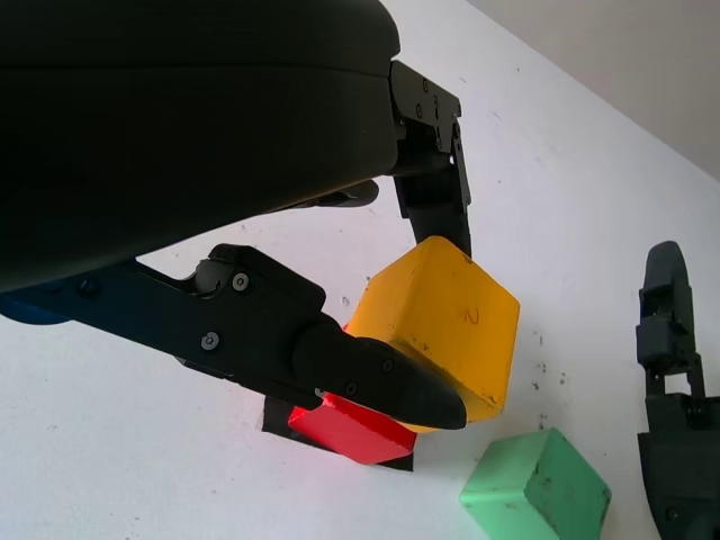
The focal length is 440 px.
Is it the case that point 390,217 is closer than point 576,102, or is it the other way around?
point 390,217

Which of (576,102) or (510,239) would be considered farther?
(576,102)

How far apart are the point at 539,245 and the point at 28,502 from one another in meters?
0.338

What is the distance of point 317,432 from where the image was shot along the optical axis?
0.654 ft

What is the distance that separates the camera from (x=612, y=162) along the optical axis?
460mm

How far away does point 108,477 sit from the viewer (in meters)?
0.169

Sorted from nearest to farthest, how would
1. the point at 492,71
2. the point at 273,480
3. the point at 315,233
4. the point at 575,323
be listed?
the point at 273,480
the point at 315,233
the point at 575,323
the point at 492,71

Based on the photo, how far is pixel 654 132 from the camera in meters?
0.538

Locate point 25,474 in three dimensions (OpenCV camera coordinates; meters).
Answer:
(-0.122, 0.076, 0.159)

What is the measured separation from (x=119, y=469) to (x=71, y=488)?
1.6 cm

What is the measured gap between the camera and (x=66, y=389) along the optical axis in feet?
0.572

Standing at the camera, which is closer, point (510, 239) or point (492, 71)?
point (510, 239)

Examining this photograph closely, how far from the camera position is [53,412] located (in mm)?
170

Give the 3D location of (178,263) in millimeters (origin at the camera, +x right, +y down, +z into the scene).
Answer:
(-89, -1, 215)

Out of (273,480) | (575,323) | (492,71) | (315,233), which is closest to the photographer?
(273,480)

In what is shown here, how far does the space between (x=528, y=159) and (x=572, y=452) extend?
259mm

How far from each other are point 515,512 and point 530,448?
0.031 metres

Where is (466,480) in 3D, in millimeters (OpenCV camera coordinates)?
(57, 116, 237)

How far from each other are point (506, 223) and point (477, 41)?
22.3cm

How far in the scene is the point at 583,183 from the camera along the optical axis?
0.416 metres

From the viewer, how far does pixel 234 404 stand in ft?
0.655

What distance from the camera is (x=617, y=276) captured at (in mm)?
381

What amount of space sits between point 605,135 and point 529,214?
0.207 metres
